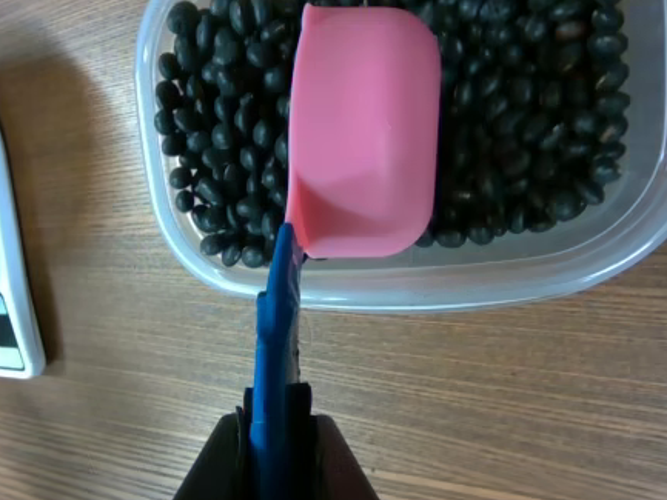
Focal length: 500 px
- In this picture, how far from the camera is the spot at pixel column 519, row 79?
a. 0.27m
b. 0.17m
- b
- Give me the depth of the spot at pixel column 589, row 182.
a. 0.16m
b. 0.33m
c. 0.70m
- a
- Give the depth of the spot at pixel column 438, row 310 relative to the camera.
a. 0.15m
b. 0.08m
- a
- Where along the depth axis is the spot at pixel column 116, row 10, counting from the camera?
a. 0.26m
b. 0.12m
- a
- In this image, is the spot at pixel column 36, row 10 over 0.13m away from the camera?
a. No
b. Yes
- b
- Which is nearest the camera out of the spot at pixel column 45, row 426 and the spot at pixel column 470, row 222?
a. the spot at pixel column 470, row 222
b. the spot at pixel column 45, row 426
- a
